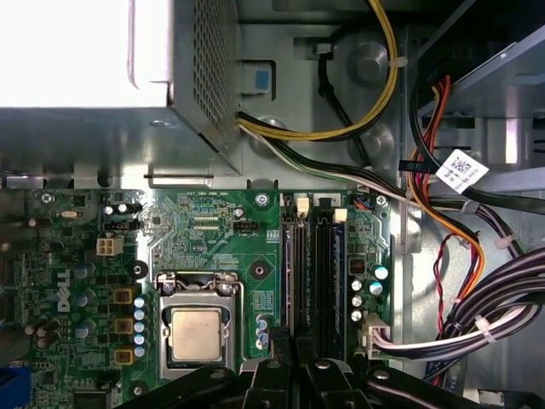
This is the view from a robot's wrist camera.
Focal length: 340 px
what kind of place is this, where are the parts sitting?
inside an open metal computer case

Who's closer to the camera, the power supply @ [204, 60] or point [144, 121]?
Point [144, 121] sits closer.

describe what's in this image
A black gripper is reaching in from the bottom over a green Dell motherboard with a CPU, memory slots and bundled cables around it, with a metal box at the top left.

